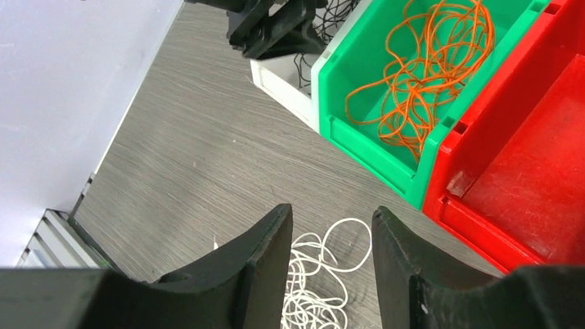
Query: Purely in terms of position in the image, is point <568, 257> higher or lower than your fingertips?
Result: lower
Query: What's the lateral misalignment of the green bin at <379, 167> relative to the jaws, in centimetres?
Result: right 3.7
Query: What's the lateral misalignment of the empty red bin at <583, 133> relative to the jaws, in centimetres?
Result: right 17.9
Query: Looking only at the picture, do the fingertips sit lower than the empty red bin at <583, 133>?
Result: yes
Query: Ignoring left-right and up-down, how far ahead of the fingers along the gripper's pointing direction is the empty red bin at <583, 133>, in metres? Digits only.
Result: 0.097
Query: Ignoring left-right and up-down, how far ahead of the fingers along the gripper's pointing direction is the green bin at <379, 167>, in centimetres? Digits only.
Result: 10.1
